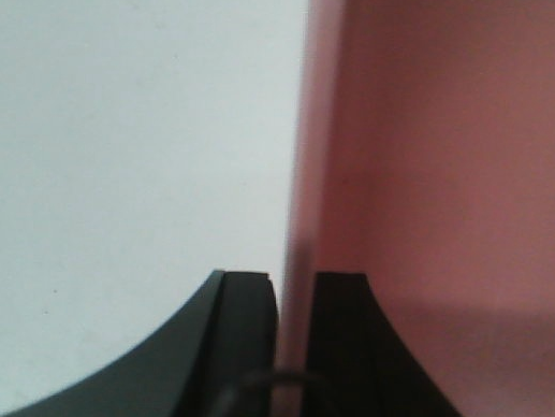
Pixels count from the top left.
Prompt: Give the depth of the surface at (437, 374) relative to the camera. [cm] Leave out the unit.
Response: 18.9

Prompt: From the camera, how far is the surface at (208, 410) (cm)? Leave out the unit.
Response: 7.4

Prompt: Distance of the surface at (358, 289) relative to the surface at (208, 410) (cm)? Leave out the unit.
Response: 3.9

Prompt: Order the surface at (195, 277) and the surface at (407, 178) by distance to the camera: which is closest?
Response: surface at (407, 178)

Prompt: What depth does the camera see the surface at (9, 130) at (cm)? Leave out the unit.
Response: 20.1

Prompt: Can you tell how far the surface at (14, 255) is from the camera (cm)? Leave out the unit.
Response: 21.1

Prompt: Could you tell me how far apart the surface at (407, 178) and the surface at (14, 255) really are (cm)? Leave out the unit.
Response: 15.3

